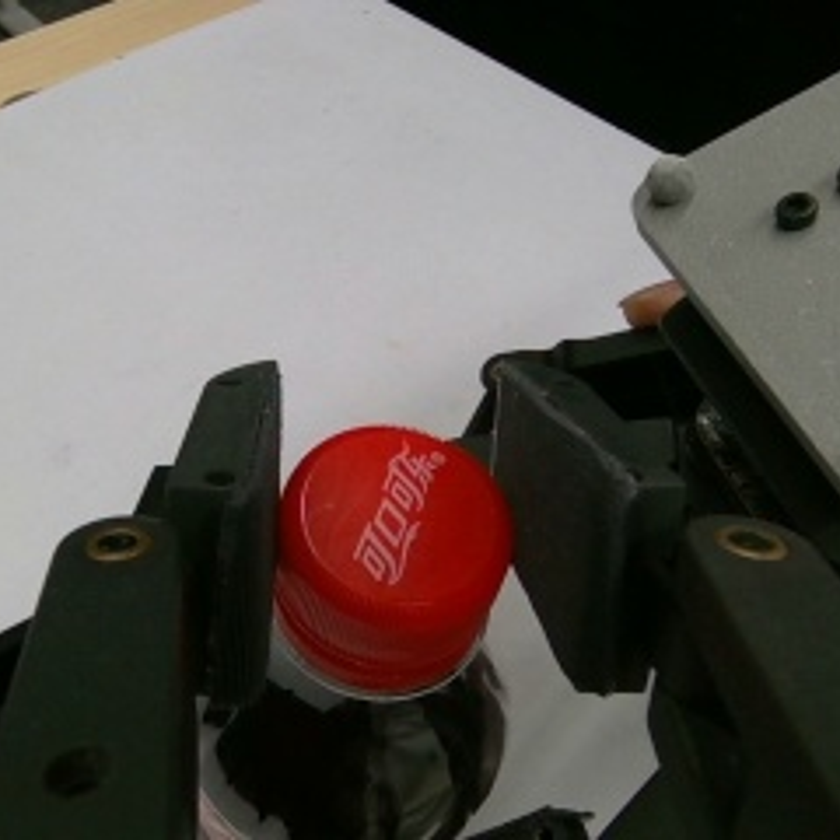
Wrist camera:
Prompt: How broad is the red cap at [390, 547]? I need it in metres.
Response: 0.026 metres

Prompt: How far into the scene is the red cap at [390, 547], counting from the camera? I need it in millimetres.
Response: 87 millimetres

